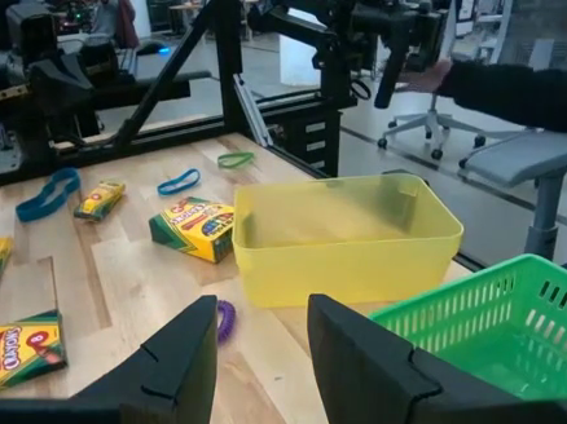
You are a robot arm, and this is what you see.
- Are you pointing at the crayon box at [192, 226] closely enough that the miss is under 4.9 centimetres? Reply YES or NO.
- NO
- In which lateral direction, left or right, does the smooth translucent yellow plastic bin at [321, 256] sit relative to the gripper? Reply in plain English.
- Should be right.
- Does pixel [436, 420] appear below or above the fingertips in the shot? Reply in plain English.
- In the shot, pixel [436, 420] is below the fingertips.
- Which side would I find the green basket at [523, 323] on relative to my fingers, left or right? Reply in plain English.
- Pretty sure it's right.
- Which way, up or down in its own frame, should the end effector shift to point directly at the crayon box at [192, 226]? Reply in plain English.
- For pointing at the crayon box at [192, 226], the required vertical shift in the end effector's frame is down.
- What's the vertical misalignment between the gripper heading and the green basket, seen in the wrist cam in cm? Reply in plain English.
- About 11 centimetres down.
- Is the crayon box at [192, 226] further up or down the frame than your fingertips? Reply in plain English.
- In the frame, the crayon box at [192, 226] appears further up.
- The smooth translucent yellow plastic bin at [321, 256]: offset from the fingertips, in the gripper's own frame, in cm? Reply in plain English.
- Move 7 centimetres right, 7 centimetres down and 21 centimetres forward.
